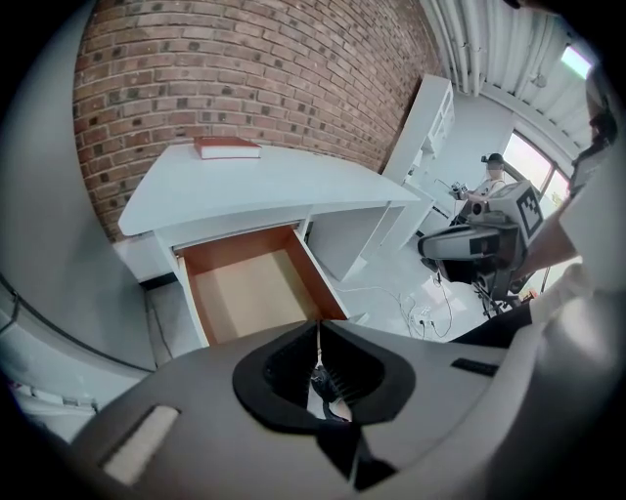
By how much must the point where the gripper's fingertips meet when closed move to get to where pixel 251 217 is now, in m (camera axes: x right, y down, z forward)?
(-0.130, -0.112, 0.154)

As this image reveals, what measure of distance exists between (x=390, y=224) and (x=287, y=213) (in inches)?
35.54

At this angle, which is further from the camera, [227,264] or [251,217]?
[227,264]

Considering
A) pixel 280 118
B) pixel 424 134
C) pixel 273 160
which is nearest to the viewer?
pixel 273 160

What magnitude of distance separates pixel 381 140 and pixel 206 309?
169.2 cm

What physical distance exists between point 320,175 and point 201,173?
0.316m

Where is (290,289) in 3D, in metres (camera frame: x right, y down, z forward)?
(-0.076, 0.118, 0.411)

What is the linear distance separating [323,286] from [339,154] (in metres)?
1.020

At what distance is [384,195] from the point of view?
49.4cm

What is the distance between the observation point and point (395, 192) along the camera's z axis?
0.640 meters

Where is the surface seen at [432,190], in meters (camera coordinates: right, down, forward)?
(1.778, -0.881, 1.848)

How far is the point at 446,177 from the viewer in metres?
1.650

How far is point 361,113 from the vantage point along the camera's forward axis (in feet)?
2.701

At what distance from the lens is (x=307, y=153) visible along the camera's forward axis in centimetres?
72.3

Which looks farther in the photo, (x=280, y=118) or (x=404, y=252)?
(x=404, y=252)

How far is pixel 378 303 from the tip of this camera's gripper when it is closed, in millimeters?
1126

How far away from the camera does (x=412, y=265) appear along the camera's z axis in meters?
1.594

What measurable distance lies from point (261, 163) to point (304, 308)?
0.418m

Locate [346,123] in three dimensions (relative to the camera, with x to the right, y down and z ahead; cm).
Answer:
(20.4, -85.2, 82.3)

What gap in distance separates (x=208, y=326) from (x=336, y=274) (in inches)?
37.33

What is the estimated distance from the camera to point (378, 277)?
1.266 meters

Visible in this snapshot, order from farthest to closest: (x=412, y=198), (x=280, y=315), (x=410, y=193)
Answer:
(x=410, y=193) → (x=412, y=198) → (x=280, y=315)

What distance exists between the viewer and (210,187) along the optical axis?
198 millimetres

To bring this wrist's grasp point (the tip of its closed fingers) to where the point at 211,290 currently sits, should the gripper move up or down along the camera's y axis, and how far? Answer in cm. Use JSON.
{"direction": "down", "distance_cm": 5.2}

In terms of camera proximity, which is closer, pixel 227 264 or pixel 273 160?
pixel 227 264

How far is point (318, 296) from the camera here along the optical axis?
1.290 feet

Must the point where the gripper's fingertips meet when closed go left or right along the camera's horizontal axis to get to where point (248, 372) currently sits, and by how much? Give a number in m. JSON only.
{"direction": "left", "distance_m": 0.034}
